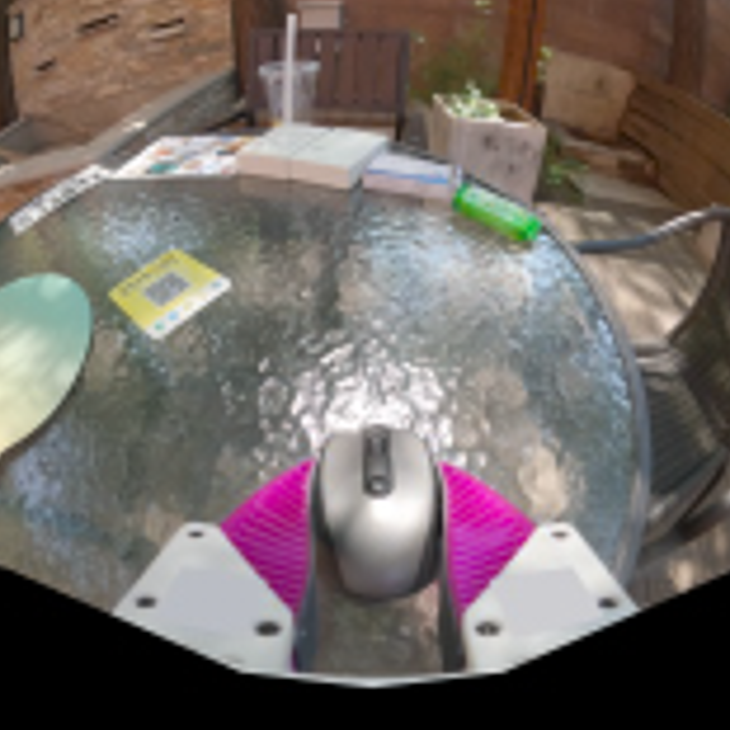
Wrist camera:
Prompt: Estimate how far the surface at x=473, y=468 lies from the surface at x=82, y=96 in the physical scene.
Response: About 418.7 cm.

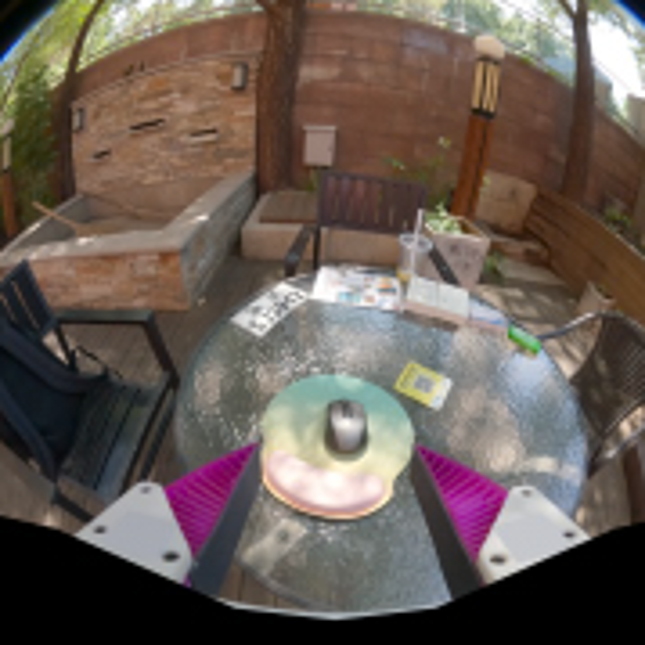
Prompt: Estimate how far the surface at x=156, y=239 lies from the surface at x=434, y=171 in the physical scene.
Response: About 283.9 cm.

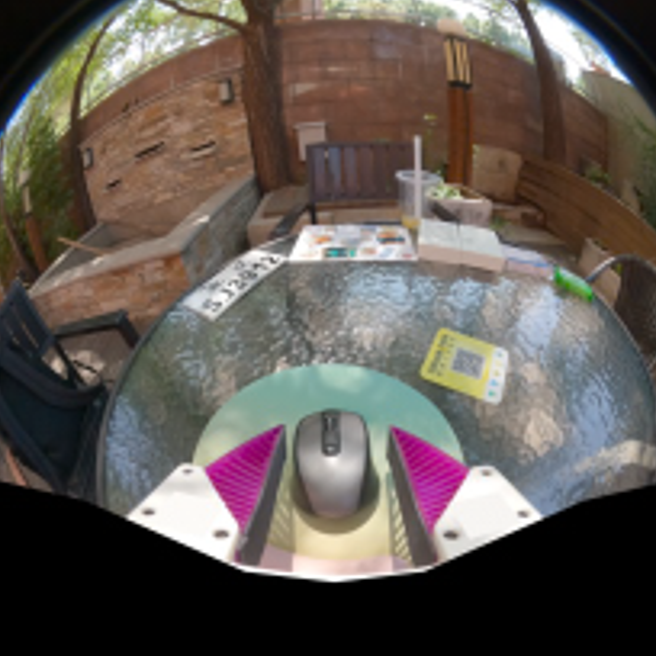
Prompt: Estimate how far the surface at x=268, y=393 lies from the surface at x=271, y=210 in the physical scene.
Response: About 220.6 cm.

